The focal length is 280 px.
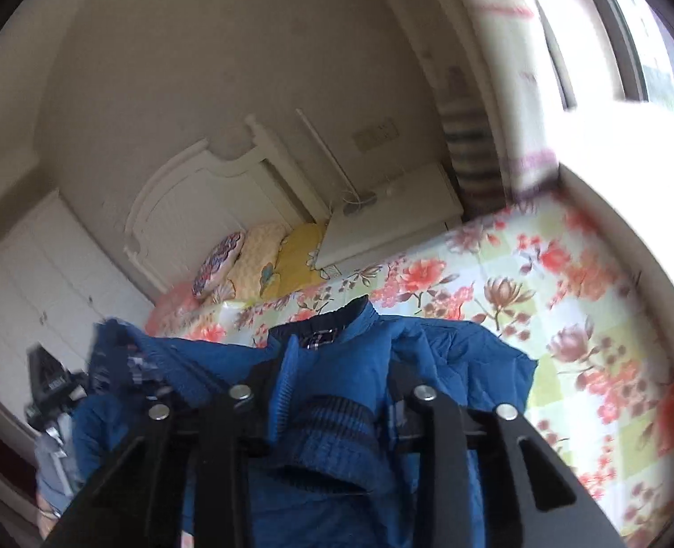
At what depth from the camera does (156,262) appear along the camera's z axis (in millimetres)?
1635

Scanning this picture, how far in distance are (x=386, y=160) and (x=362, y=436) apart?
1096 mm

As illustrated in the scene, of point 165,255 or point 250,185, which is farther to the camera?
point 165,255

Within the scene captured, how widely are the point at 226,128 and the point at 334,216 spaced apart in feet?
2.040

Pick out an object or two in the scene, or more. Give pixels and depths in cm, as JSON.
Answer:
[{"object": "floral bedcover", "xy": [558, 292], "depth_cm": 25.9}, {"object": "white headboard", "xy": [201, 202], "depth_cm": 125.4}, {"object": "white nightstand", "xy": [393, 220], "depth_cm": 86.9}]

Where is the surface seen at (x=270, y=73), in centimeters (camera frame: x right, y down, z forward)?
(-25.3, -77.1, 83.6)

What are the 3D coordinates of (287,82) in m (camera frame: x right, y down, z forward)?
(-0.188, -0.731, 0.860)

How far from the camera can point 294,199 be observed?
1.187 m

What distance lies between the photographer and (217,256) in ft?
3.859

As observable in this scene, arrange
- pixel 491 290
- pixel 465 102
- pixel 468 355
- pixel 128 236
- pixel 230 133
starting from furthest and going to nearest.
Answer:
pixel 128 236
pixel 230 133
pixel 465 102
pixel 491 290
pixel 468 355

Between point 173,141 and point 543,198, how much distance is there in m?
1.447

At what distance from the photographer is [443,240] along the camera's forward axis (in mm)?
446

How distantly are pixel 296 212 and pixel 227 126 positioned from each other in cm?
51.4

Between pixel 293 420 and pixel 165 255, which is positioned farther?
pixel 165 255

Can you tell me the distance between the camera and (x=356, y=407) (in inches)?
3.24

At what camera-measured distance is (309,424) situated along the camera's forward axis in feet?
0.253

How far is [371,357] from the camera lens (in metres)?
0.102

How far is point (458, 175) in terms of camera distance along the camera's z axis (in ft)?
2.494
